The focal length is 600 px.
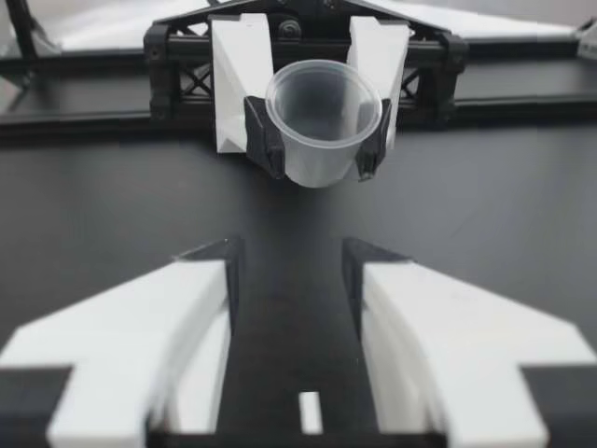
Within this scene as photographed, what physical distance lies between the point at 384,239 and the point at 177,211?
173 mm

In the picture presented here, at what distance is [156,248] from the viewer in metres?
0.46

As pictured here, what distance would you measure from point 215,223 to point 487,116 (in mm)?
290

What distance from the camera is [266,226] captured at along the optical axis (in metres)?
0.48

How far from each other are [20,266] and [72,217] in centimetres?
6.0

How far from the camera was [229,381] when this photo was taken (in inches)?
14.55

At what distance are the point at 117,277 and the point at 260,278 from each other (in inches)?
4.22

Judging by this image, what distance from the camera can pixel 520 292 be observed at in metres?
0.41

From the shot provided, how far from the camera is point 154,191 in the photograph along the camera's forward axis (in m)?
0.52

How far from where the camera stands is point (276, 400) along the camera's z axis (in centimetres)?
35.6

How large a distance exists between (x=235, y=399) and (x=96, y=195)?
24.7 centimetres

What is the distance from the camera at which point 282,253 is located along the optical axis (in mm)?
455

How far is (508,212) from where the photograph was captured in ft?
1.57

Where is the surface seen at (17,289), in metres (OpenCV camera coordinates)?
(-0.205, 0.042, 0.438)

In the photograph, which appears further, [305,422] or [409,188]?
[409,188]

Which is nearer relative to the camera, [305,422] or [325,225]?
[305,422]

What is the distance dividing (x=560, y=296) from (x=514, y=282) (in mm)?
31

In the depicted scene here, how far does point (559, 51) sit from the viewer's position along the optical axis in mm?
646

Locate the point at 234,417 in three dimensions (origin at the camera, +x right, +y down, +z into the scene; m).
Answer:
(-0.036, 0.109, 0.350)

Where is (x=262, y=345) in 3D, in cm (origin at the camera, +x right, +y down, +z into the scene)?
(-2.2, 7.4, 38.7)

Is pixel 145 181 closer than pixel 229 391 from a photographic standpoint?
No
